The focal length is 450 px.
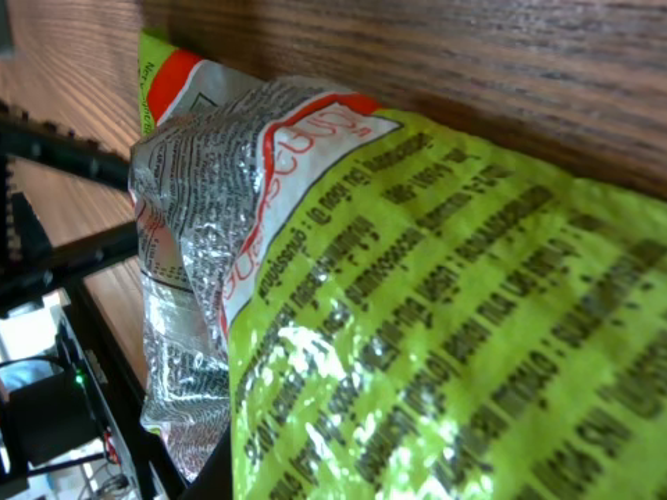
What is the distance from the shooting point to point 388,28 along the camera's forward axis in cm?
7.1

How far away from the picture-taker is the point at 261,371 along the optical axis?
60 mm

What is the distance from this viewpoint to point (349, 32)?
0.252 feet

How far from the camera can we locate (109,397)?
0.314 meters

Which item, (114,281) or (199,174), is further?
(114,281)

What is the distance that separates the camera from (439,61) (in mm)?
66

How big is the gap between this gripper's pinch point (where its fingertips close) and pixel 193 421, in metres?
0.029

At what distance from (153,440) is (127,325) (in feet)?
0.268

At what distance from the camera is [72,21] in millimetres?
208

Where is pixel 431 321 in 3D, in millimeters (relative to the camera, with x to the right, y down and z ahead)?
(10, 8, 50)

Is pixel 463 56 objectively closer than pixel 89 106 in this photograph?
Yes

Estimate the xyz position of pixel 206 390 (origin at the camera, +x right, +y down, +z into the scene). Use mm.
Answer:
(-30, 33, 102)

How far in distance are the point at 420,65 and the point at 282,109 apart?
0.023 m

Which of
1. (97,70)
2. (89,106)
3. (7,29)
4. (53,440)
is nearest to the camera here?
(97,70)

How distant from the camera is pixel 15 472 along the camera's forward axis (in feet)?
0.926

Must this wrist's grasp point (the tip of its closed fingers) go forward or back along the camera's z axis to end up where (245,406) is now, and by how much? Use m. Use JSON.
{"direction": "back", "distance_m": 0.034}

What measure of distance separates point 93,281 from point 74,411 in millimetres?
113

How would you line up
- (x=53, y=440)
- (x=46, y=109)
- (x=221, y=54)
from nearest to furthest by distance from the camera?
(x=221, y=54), (x=53, y=440), (x=46, y=109)

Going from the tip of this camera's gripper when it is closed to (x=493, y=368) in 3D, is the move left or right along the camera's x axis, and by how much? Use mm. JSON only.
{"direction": "right", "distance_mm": 25}

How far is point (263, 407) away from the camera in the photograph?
0.190ft

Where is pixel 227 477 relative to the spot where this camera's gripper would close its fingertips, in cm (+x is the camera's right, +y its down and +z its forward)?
(-0.4, -0.4, -3.5)

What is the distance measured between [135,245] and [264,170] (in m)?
0.077

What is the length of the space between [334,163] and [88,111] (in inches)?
8.85

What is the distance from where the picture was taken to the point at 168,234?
9.3cm

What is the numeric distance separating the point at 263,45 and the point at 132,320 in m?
0.247

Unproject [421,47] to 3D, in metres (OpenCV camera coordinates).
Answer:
(0.013, -0.030, 0.067)
